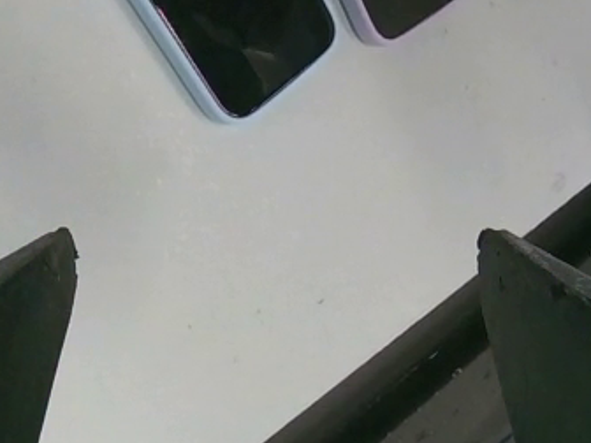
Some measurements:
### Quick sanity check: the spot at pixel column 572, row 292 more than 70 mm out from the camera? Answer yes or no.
yes

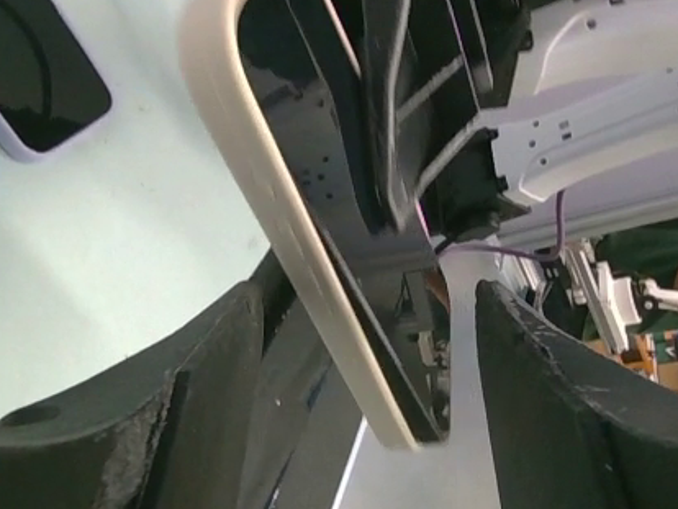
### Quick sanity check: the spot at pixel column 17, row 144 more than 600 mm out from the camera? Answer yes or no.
no

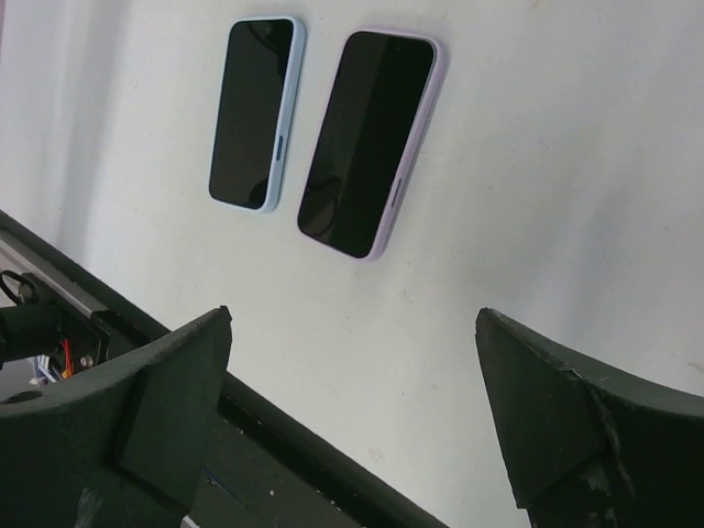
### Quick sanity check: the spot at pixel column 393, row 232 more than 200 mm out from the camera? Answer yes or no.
yes

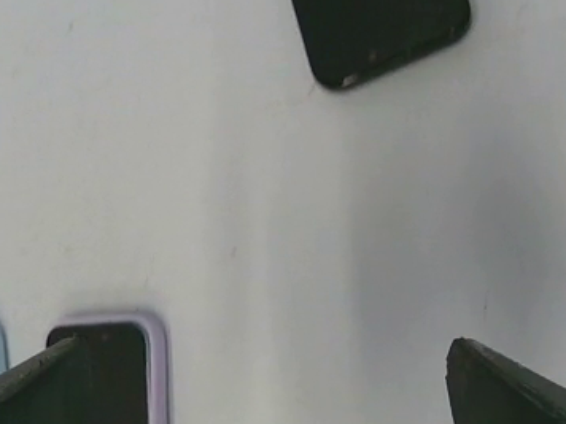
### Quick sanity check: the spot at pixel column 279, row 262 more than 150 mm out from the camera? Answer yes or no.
yes

